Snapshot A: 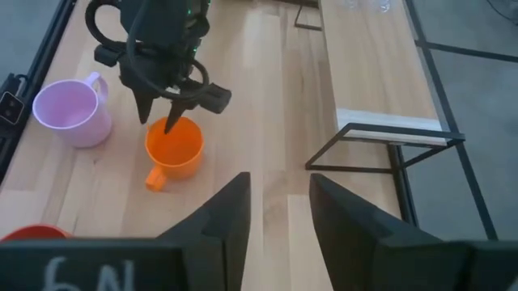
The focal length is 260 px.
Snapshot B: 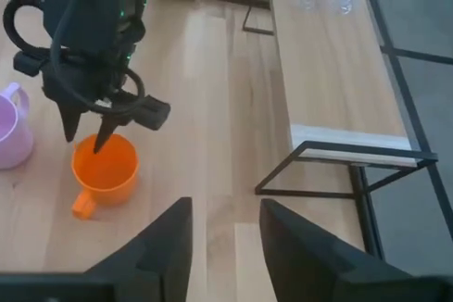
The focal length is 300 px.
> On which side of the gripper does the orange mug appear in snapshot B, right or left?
left
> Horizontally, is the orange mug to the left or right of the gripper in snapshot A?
left
